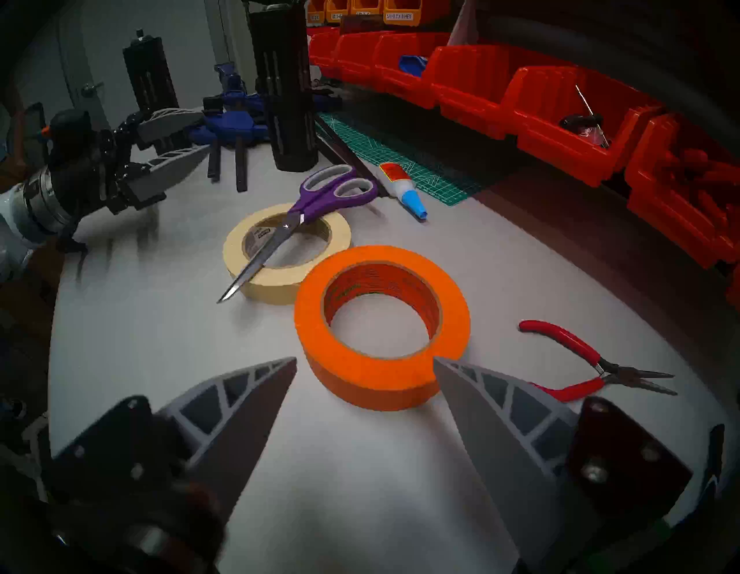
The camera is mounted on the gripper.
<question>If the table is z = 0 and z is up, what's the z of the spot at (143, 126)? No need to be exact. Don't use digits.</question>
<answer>ten centimetres</answer>
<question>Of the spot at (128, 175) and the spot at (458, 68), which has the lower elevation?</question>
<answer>the spot at (128, 175)</answer>
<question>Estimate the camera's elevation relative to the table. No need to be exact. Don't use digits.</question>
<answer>eighteen centimetres</answer>
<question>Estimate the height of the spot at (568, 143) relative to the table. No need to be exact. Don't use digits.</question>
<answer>eleven centimetres</answer>
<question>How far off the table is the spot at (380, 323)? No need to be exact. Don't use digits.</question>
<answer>zero centimetres</answer>
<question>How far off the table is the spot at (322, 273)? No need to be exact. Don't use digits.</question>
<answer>four centimetres</answer>
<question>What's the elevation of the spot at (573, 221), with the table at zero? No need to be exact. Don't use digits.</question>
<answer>zero centimetres</answer>
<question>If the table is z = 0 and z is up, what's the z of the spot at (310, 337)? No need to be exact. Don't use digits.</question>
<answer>four centimetres</answer>
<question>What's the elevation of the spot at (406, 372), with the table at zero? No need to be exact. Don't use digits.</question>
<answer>four centimetres</answer>
